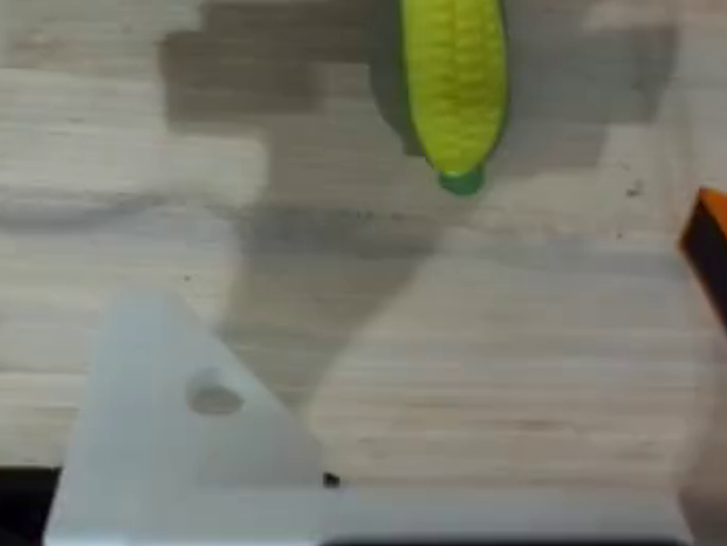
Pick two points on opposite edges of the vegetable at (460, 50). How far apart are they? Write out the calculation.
Physical size ≈ 3.2 cm
Edges: (403, 53), (505, 49)
Apparent size = sqrt((505 - 403)^2 + (53 - 49)^2) = 102 px
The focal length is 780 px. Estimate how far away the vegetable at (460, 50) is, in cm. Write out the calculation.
Distance from the camera = focal length * physical size / apparent size = 780 * 3.2 / 102 = 24.5 cm
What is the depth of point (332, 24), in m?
0.265
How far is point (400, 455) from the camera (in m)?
0.356
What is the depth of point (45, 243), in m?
0.288
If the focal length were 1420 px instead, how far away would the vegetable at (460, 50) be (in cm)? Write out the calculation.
Distance from the camera = focal length * physical size / apparent size = 1420 * 3.2 / 102 = 44.5 cm
